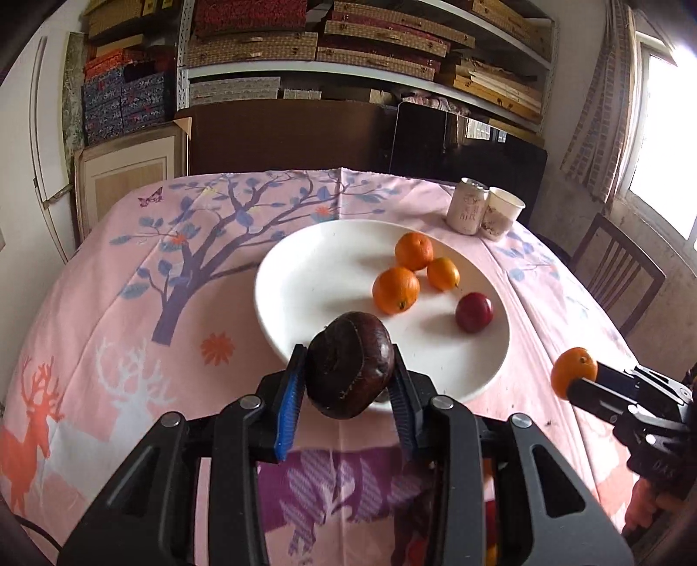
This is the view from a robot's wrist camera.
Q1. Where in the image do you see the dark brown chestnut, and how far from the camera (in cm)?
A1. (351, 364), 9.4 cm

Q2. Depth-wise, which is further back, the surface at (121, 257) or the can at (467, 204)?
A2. the can at (467, 204)

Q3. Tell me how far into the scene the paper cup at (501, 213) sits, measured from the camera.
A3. 39.4 cm

